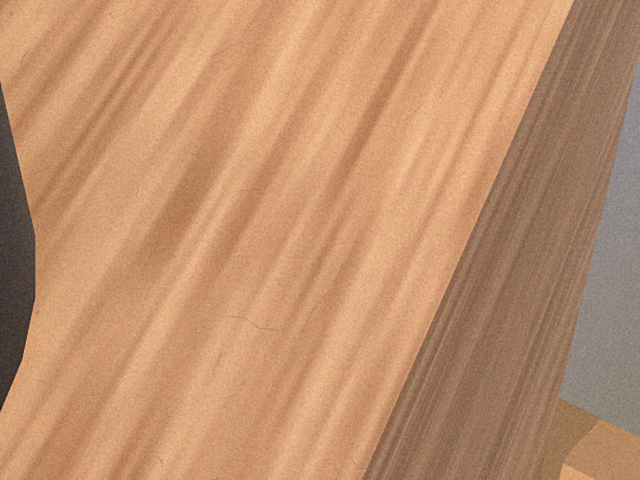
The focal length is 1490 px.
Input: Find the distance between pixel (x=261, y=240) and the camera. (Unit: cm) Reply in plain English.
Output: Relative to the camera, pixel (x=261, y=240) sits at a depth of 29.4 centimetres.
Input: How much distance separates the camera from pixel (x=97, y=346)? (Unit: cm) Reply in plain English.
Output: The range from the camera to pixel (x=97, y=346) is 27.9 centimetres.
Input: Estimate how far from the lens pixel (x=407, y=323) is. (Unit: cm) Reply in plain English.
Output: The range from the camera to pixel (x=407, y=323) is 28.2 centimetres.
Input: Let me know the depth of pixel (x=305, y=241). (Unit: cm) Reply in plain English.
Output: The depth at pixel (x=305, y=241) is 29.4 centimetres.
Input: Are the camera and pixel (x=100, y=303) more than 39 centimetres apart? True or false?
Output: False.
